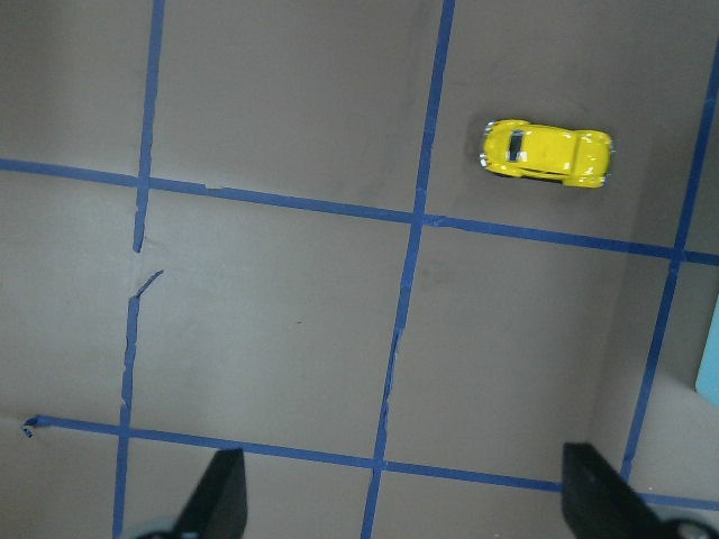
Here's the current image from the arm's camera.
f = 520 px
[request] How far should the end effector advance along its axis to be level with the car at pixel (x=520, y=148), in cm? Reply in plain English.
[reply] 29.7 centimeters along the approach axis.
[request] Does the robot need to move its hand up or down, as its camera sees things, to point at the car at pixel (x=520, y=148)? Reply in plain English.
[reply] The answer is up.
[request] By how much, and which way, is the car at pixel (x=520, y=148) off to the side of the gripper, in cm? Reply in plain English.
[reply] Roughly 12.3 centimeters to the right for the car at pixel (x=520, y=148).
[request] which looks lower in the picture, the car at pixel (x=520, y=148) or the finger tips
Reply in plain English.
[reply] The finger tips are lower in the picture.
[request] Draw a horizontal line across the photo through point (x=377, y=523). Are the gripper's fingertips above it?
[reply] Yes.
